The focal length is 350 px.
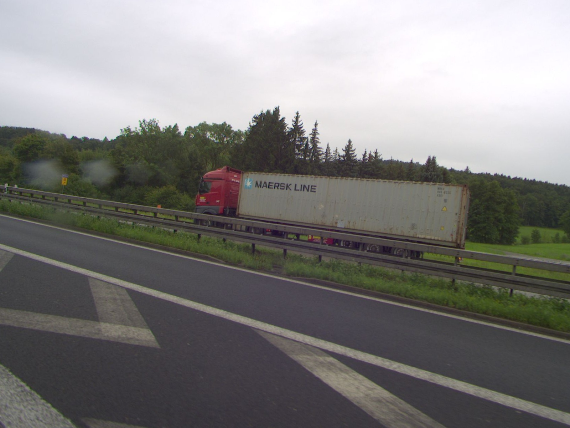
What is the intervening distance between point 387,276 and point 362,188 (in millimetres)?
7626

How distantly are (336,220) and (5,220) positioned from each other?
47.4ft

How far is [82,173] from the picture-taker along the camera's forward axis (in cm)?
5769

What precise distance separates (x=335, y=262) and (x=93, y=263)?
659 centimetres

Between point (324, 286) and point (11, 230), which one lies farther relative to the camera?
point (11, 230)

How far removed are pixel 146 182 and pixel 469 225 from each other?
66.8m

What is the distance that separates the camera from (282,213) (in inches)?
754

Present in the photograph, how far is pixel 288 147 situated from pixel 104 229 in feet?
152

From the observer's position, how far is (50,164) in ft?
182

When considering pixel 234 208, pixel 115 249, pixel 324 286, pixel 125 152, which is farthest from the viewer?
pixel 125 152

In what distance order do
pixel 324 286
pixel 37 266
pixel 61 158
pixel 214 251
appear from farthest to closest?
pixel 61 158, pixel 214 251, pixel 324 286, pixel 37 266

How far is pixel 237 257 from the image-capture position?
1122 centimetres

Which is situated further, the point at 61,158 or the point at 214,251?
the point at 61,158

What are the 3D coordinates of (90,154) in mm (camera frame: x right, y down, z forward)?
(-36061, -10512, 68518)

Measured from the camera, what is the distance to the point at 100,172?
222ft

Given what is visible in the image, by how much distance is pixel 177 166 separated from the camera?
7597cm

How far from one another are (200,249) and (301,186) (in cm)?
798

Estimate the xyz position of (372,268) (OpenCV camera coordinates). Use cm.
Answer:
(286, 169, 1122)

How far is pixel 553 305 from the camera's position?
7209 mm

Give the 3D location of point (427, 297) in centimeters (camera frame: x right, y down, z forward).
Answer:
(341, 192, 814)

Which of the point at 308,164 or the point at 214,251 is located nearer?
the point at 214,251

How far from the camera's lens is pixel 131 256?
9.96 metres

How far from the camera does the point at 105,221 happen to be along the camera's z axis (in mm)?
15008
